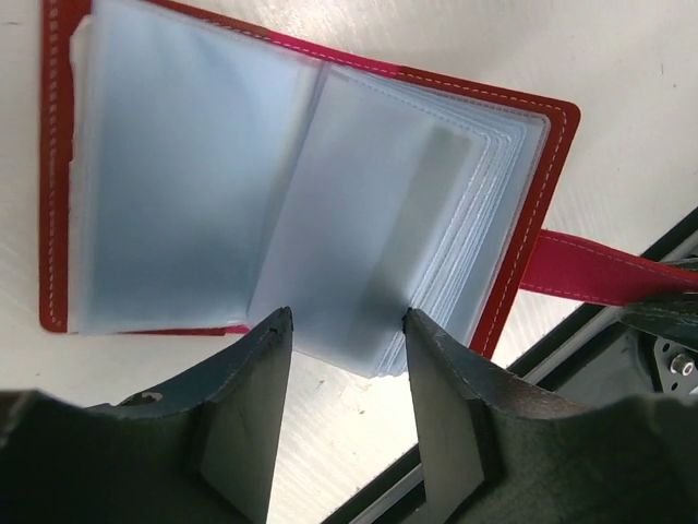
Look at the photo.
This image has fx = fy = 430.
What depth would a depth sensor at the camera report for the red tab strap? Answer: 5.3 inches.
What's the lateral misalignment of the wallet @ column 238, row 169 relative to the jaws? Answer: Left: 1.3 inches.
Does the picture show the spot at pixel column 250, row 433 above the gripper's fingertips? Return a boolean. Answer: False.
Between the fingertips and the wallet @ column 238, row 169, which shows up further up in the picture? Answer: The wallet @ column 238, row 169.
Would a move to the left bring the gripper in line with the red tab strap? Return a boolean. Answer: False
